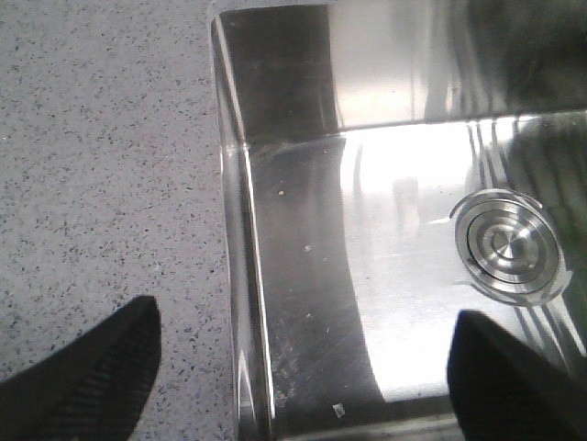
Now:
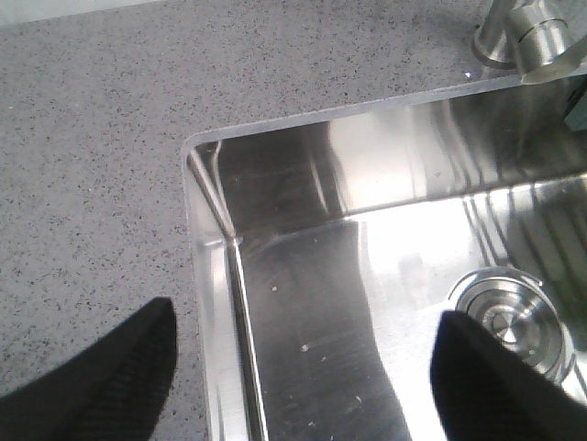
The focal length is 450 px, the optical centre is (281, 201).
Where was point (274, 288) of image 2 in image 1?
[281, 193]
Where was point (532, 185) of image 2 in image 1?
[537, 115]
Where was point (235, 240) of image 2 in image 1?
[245, 144]
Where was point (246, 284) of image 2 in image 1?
[254, 187]
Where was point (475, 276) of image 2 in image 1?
[477, 196]
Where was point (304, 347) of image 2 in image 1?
[307, 248]
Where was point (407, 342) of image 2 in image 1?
[407, 248]
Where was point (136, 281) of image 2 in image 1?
[159, 134]
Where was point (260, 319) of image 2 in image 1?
[266, 220]
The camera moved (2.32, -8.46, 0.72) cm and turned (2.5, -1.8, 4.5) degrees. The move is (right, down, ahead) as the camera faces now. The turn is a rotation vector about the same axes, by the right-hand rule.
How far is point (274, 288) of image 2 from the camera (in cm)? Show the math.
In image 1: (281, 193)
Lens distortion: small
With the camera's turn undone = (281, 193) rotated by (-2.5, 1.8, -4.5) degrees = (295, 212)
Disparity in y = 212 - 288 = -76 px
Pixels from centre = 212 - 201 = 11 px
Depth = (focal length · move down - pixels from centre · move ahead) / disparity = (450 · (-8.46) - 11 · 0.72) / (-76) = (-3807 - 7.92) / (-76) = -3814.92 / (-76) = 50.2 cm
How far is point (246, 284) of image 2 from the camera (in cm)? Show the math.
In image 1: (254, 187)
Lens distortion: small
With the camera's turn undone = (254, 187) rotated by (-2.5, 1.8, -4.5) degrees = (268, 208)
Disparity in y = 208 - 284 = -76 px
Pixels from centre = 208 - 201 = 7 px
Depth = (focal length · move down - pixels from centre · move ahead) / disparity = (450 · (-8.46) - 7 · 0.72) / (-76) = (-3807 - 5.04) / (-76) = -3812.04 / (-76) = 50.2 cm
